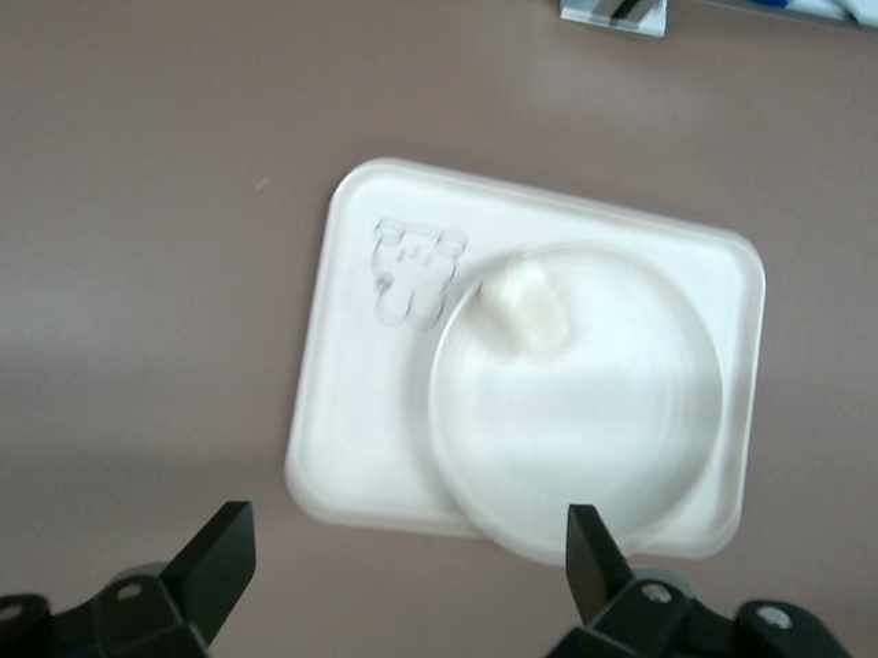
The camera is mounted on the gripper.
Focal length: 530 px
**If the camera had to face the plate seen at (591, 427) squarely, which way would it rotate, left or right?
A) left
B) right**
B

**From the camera's perspective, if the gripper moves sideways to knock the bun seen at (524, 306) aside, is the gripper side closest to the bun seen at (524, 306) its right or left?
A) right
B) left**
A

